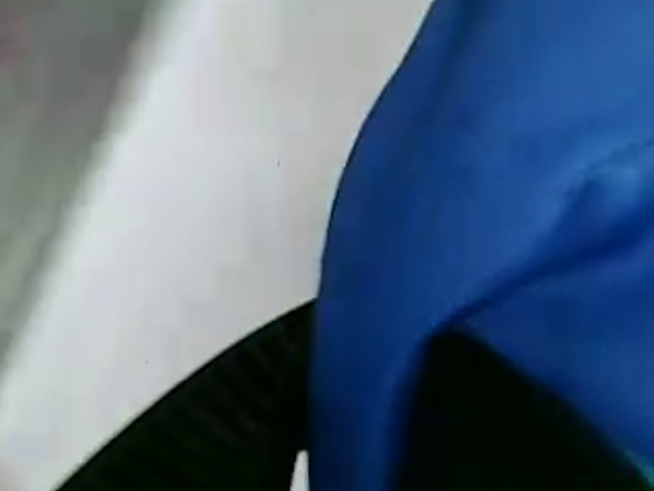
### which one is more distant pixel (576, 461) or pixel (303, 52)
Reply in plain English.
Pixel (303, 52) sits farther back.

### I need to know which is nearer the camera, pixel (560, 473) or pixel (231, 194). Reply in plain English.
Pixel (560, 473) is the nearer one.

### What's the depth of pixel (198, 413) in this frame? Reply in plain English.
That's 0.110 m.

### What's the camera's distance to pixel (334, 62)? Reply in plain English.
It's roughly 0.351 m from the lens.

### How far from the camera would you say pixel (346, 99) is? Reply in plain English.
It's about 0.346 m away.

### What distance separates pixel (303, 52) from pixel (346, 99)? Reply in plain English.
Best guess: 0.028 m.

